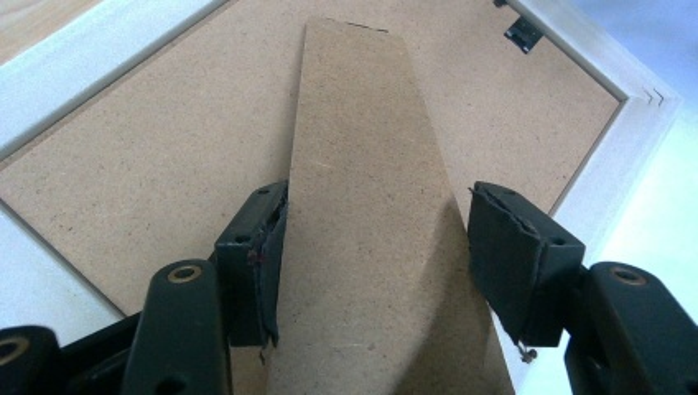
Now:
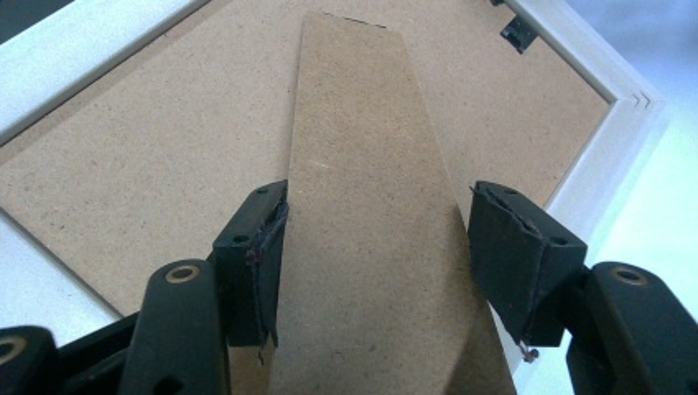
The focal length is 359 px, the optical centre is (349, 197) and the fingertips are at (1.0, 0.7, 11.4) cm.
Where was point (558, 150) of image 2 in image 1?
[567, 149]
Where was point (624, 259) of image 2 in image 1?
[623, 259]
